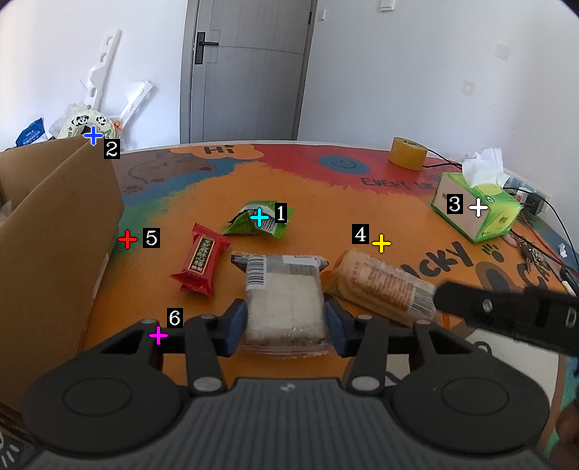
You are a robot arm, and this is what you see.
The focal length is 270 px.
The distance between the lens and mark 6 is 86 mm.
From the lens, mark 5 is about 215 mm away.
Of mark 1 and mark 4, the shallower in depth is mark 1.
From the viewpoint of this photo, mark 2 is 158 mm away.
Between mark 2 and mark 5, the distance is 99 mm.
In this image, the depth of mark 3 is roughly 270 mm.
